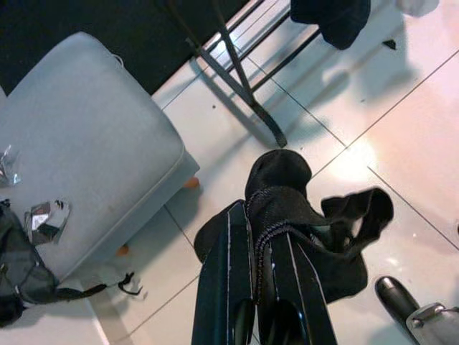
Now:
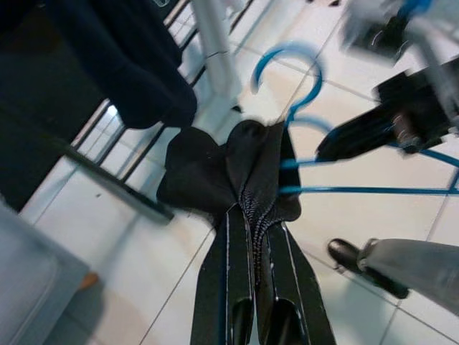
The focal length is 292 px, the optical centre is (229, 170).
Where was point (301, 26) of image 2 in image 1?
out of view
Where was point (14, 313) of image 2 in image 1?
[143, 180]
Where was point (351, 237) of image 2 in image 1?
out of view
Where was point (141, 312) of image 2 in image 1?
hidden
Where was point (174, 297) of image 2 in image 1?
hidden
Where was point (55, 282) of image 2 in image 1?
[177, 167]
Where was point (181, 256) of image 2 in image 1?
hidden
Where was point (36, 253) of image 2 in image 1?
[169, 133]
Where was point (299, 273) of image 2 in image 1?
on the gripper
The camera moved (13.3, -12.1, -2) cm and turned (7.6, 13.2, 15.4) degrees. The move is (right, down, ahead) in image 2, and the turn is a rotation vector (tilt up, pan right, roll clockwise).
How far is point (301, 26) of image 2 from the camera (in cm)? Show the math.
Match in image 1: out of view, so can't triangulate
Estimated depth ≈ 108.1 cm
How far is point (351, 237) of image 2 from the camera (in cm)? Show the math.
Match in image 1: out of view, so can't triangulate
Estimated depth ≈ 82.0 cm
